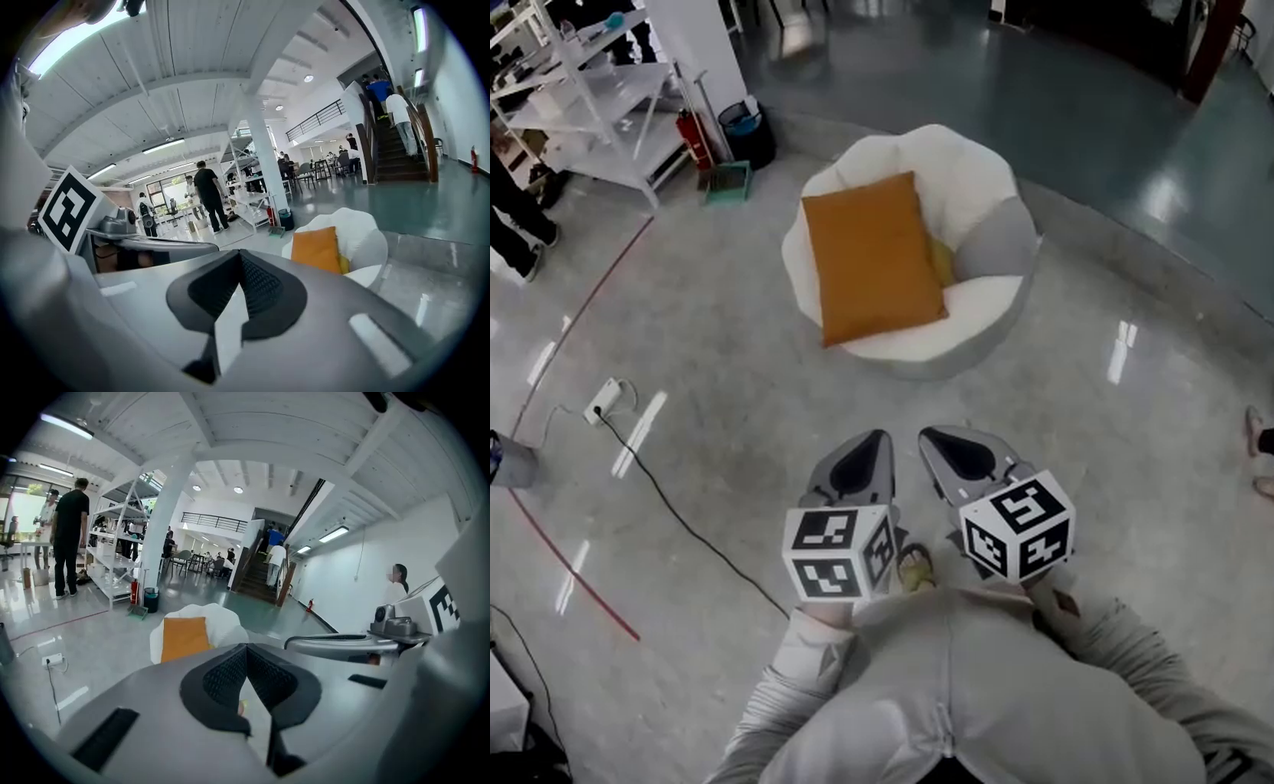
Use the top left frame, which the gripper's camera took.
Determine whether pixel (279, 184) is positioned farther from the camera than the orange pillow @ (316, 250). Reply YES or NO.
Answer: YES
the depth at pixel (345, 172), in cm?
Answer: 316 centimeters
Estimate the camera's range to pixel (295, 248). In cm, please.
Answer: 87 centimeters
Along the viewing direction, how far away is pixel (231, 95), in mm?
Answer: 2037 millimeters
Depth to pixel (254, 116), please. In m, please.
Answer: 1.92 meters
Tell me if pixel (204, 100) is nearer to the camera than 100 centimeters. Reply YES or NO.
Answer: NO
